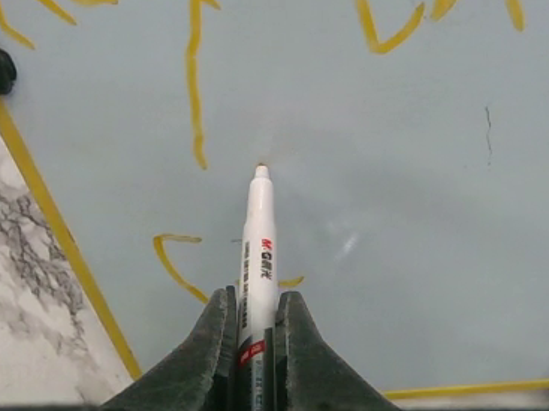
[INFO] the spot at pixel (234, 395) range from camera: 10.0 centimeters
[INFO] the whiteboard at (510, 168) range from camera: 20.2 centimeters
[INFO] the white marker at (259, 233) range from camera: 16.4 centimeters
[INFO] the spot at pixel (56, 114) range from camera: 18.8 centimeters
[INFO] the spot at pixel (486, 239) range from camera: 22.2 centimeters
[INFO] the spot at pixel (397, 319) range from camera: 24.9 centimeters
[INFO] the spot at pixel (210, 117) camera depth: 19.0 centimeters
